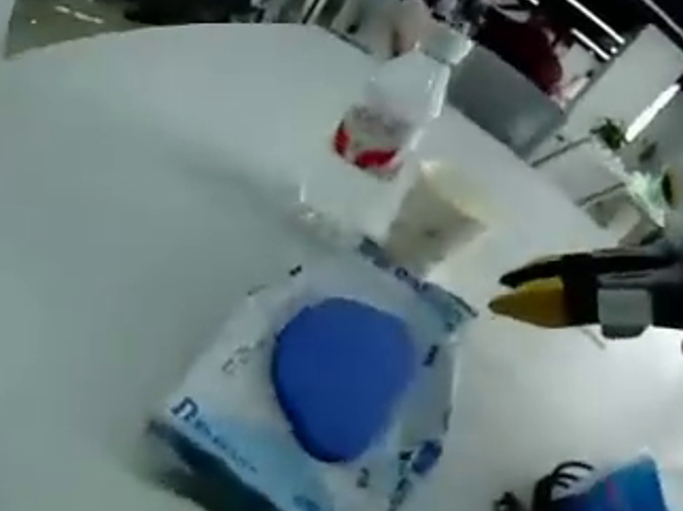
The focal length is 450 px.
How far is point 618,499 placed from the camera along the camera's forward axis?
0.183 meters

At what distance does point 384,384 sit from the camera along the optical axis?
22.5 cm

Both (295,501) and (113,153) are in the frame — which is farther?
(113,153)

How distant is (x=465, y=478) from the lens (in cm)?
21.2

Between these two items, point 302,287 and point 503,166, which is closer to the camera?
point 302,287

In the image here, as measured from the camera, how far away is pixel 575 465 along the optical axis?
0.244m

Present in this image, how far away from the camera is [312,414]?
7.65 inches

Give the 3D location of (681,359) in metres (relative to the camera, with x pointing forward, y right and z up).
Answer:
(0.459, 0.447, -0.118)

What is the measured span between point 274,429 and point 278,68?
481 mm

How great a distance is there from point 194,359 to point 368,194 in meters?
0.184

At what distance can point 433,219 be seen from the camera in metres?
0.321

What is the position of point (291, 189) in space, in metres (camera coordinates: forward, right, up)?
(0.347, -0.039, 0.051)

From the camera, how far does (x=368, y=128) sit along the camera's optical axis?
30.4cm

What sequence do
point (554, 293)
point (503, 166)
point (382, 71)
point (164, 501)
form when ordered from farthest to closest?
point (503, 166), point (382, 71), point (554, 293), point (164, 501)

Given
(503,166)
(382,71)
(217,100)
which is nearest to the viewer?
(382,71)

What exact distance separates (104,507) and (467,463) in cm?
18.6

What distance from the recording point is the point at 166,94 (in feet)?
1.290

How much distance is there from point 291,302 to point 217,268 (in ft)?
0.176

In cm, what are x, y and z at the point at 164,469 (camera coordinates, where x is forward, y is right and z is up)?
(16.2, -7.7, -8.3)

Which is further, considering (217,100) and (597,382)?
(217,100)

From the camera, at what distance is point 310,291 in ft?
0.815

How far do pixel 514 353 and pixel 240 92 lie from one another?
0.367m
